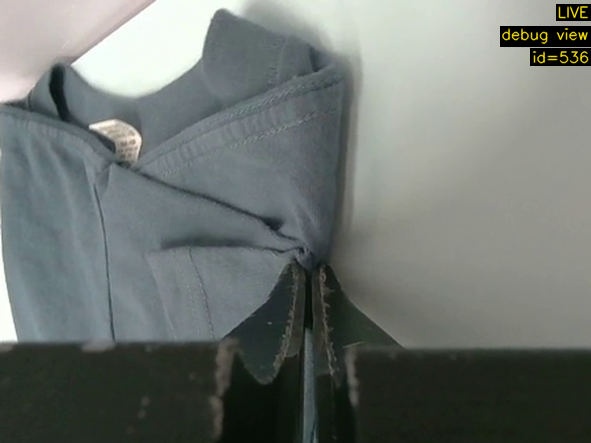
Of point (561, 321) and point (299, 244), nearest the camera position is point (561, 321).
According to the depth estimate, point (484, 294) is 142 millimetres from the camera.
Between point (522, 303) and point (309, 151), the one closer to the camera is point (522, 303).
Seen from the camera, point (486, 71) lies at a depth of 131 millimetres.
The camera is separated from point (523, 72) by 125 millimetres.
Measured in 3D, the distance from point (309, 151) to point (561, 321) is 89 millimetres.
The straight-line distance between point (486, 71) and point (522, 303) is 67 millimetres.
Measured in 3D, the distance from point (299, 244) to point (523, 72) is 83 millimetres.
